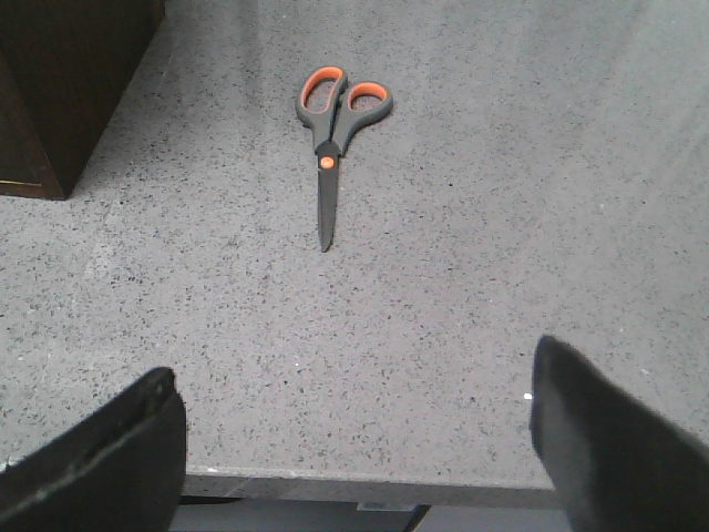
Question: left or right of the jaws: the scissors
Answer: left

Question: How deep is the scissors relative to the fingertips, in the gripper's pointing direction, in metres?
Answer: 0.347 meters

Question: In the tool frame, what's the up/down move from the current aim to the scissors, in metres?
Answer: up by 0.014 meters

